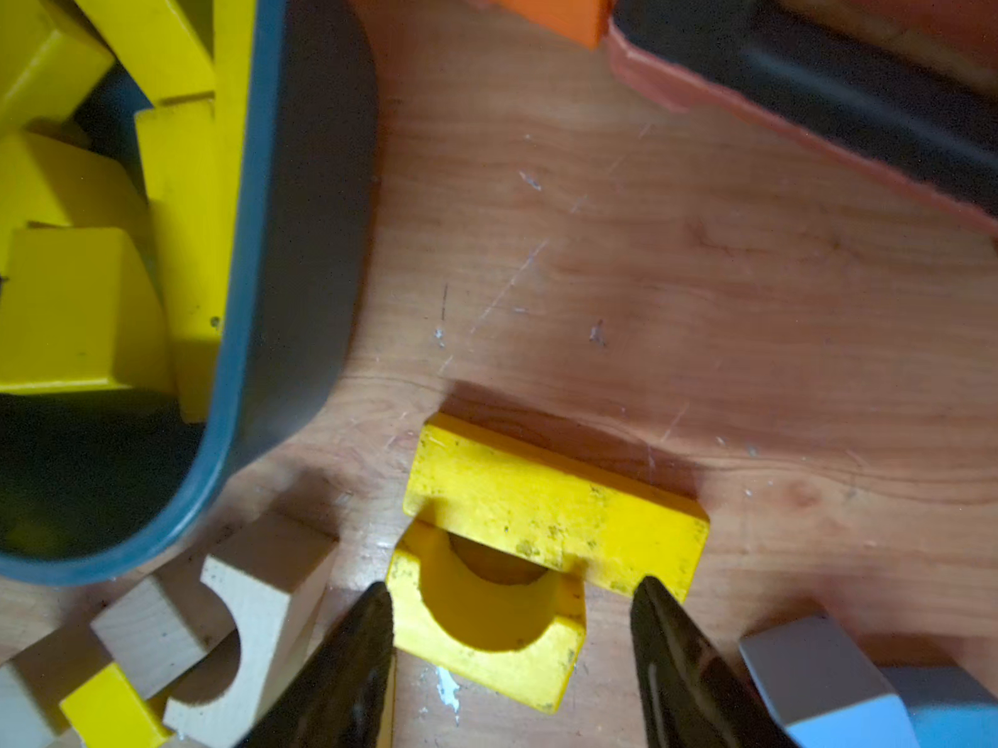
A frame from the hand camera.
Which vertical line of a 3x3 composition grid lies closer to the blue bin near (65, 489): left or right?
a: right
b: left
b
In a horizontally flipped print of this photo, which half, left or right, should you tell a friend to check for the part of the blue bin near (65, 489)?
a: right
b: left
a
